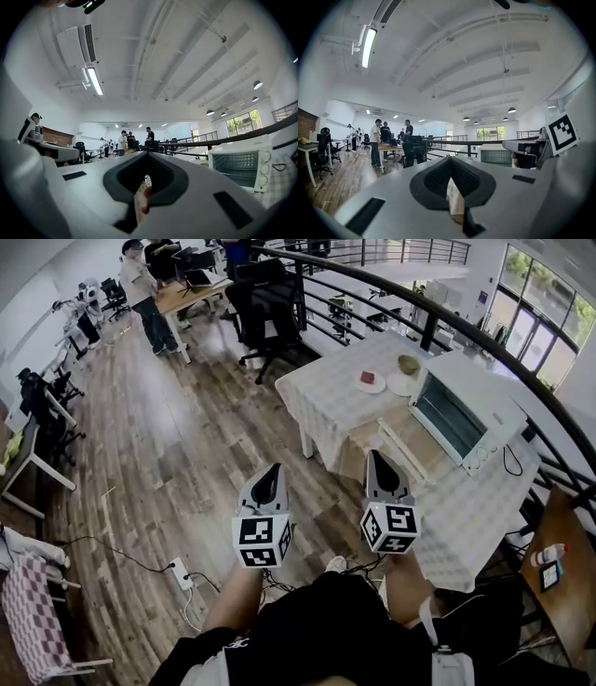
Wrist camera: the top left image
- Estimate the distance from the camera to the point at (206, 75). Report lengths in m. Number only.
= 2.58
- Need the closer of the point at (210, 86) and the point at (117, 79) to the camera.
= point at (117, 79)
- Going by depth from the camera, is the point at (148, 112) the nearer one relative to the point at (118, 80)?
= No.
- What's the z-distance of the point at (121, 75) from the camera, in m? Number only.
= 2.29
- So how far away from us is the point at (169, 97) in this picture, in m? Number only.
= 4.41
